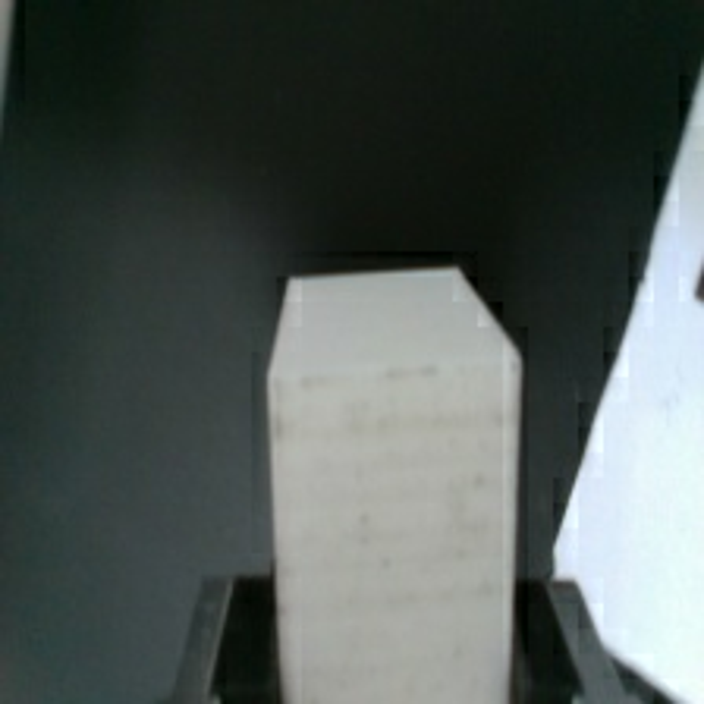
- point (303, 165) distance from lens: 0.114 m
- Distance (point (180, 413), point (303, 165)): 0.048 m
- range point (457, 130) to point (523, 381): 0.037 m
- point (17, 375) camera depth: 0.129 m
